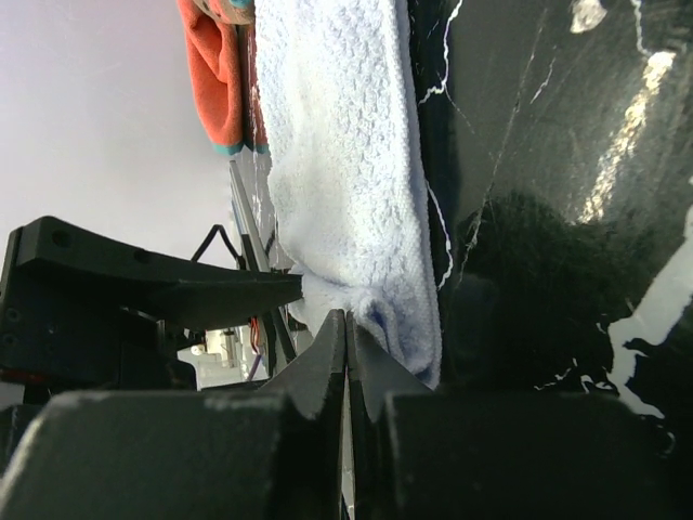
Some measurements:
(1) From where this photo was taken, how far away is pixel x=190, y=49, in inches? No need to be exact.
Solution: 20 inches
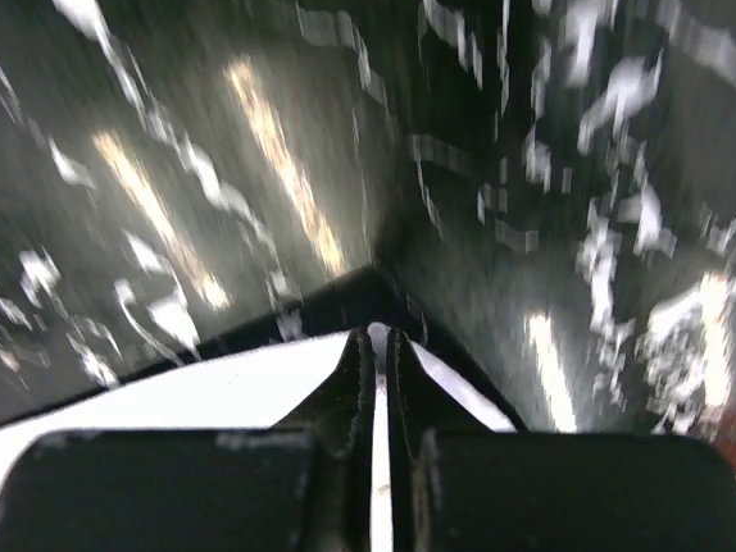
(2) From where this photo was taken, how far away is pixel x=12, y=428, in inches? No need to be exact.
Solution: 9 inches
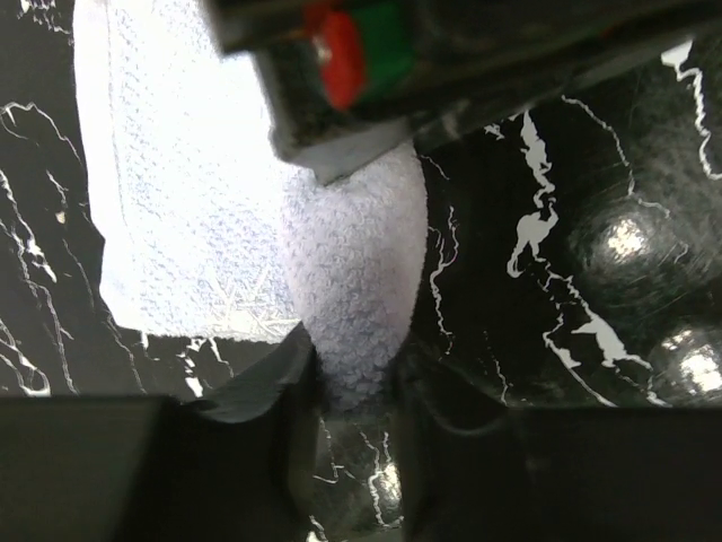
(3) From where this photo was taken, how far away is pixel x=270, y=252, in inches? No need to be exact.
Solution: 6 inches
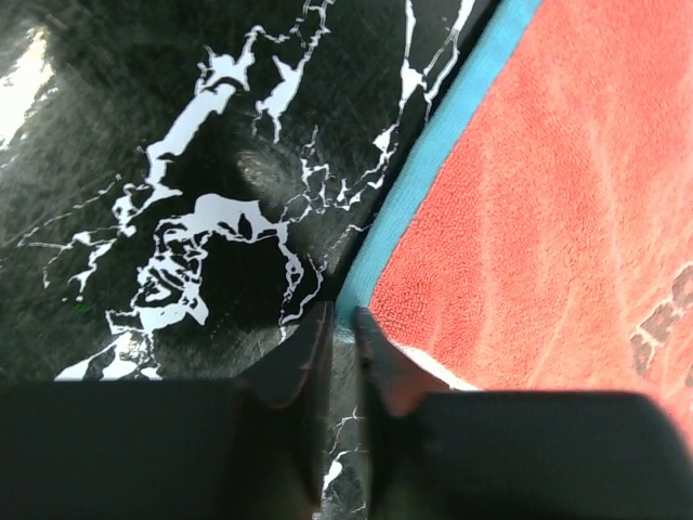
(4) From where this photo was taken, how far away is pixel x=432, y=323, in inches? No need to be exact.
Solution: 7 inches
